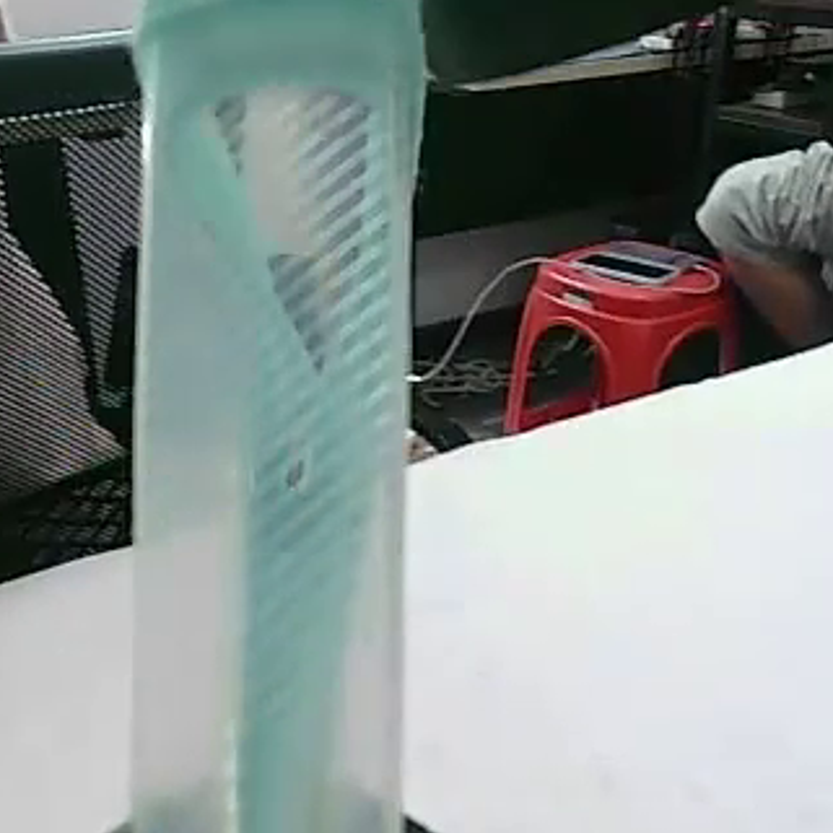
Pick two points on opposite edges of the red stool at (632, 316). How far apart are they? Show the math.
True size: about 36.0 cm
Edges: (514, 350), (731, 288)
Size in the image = sqrt((731 - 514)^2 + (350 - 288)^2) = 226 px
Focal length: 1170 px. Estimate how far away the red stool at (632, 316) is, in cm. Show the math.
Distance = focal length * true size / size in the image = 1170 * 36.0 / 226 = 186.4 cm
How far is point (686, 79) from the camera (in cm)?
198.8
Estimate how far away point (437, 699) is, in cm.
46.2
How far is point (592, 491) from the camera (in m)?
0.606
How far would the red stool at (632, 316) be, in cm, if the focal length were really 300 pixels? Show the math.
Distance = focal length * true size / size in the image = 300 * 36.0 / 226 = 47.8 cm
